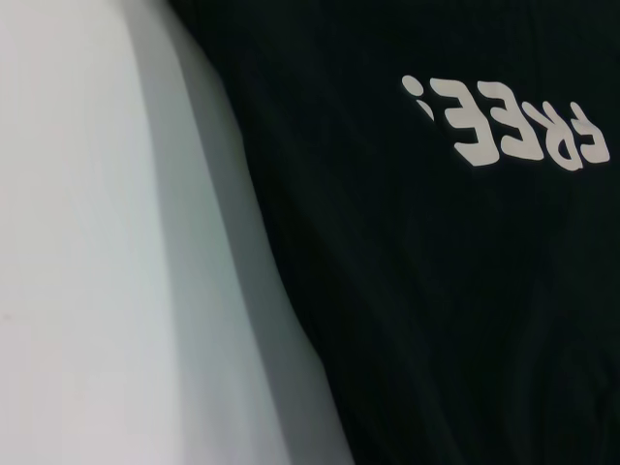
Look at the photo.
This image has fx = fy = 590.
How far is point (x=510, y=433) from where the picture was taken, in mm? 234 mm.
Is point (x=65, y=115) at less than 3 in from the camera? Nope.
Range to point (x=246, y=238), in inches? 8.9 in.
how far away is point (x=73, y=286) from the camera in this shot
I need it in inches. 7.3 in.
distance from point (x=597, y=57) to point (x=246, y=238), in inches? 12.8 in.
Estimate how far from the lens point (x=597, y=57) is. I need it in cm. 42.0 cm.
